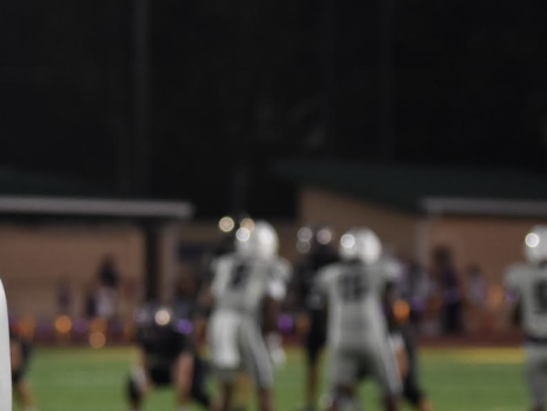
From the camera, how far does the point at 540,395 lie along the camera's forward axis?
60.3 ft

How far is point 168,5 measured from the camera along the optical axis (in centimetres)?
7086

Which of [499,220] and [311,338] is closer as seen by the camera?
[311,338]

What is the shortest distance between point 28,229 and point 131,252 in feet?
10.9

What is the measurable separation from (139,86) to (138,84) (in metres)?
0.07

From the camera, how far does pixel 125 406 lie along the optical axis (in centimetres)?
2693

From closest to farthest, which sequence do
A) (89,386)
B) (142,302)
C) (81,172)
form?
(89,386), (142,302), (81,172)

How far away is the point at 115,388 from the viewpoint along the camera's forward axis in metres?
30.9

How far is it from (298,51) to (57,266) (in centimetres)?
2244

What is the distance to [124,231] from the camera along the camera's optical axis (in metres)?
54.1

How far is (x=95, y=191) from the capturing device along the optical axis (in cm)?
5528

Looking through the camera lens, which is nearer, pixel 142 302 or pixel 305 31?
pixel 142 302

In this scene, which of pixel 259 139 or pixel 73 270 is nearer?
pixel 73 270

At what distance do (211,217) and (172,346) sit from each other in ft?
163

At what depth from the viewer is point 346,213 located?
54.5 meters

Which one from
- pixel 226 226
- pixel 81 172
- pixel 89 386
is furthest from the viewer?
pixel 81 172

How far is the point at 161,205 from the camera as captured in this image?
53.9 m

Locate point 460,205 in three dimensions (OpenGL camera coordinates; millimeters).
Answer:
(4105, -3, -52831)

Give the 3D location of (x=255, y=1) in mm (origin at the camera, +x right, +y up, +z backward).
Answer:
(-532, 6082, -71788)

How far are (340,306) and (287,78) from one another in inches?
2048

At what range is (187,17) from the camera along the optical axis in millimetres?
71189

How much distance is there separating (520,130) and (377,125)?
15.2 ft

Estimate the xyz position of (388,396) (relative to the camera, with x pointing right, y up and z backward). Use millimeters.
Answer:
(1011, -1672, -21024)
